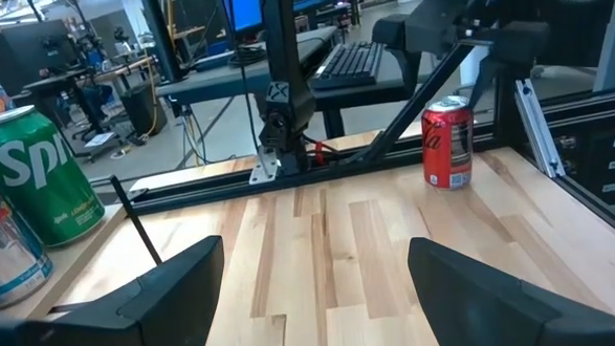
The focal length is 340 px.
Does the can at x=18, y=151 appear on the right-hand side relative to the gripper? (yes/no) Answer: no
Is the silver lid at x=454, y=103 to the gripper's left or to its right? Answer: My answer: right.
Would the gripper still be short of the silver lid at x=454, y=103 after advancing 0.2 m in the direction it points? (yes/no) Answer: yes
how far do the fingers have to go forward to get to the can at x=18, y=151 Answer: Approx. 6.8 in.
